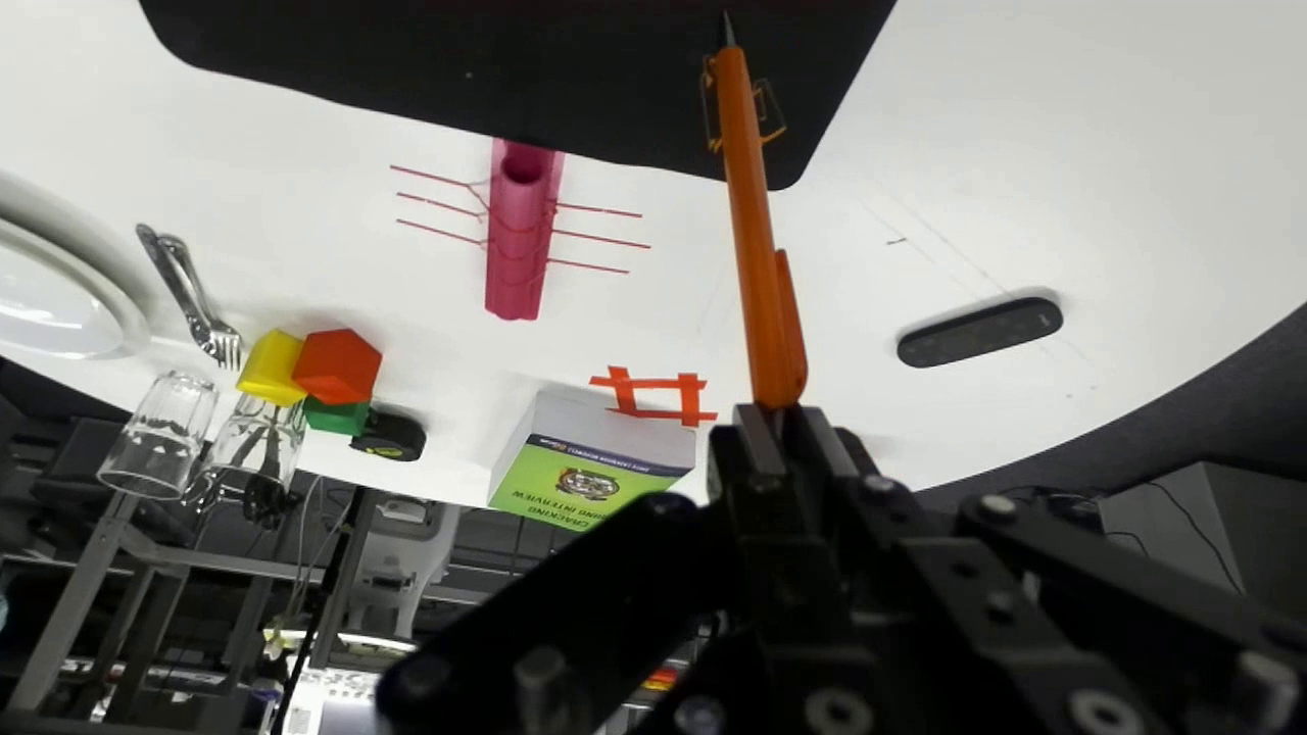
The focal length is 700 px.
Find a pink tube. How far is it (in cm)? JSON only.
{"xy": [524, 164], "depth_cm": 42.9}
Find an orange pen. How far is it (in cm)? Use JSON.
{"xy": [773, 335], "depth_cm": 17.3}
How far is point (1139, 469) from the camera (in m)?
2.261
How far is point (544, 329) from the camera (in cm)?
60.2
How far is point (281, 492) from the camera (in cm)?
67.2
